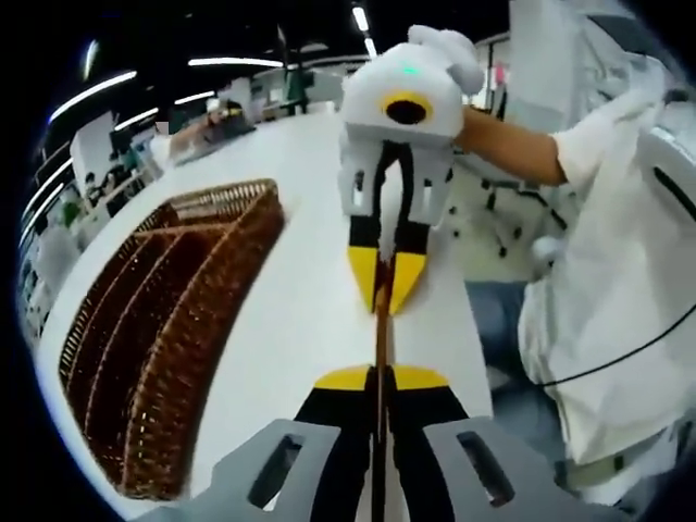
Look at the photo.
Given the spot at (x=294, y=103) and the spot at (x=275, y=173), return the one closer to the camera. the spot at (x=275, y=173)
Can you estimate how far the spot at (x=306, y=223) is from the spot at (x=346, y=275)? 10.3 cm
How much deeper does the spot at (x=306, y=223) sit in the image than the spot at (x=346, y=275)? 6.2 cm
